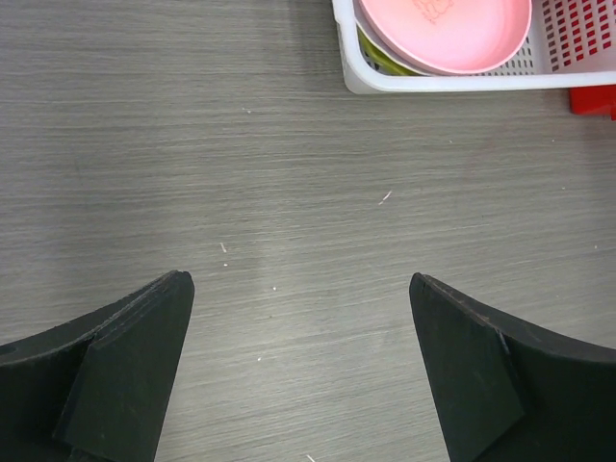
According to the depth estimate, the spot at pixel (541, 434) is 69 mm from the camera.
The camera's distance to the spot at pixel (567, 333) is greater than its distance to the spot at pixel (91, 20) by 114 mm.
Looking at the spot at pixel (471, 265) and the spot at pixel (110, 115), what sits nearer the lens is the spot at pixel (110, 115).
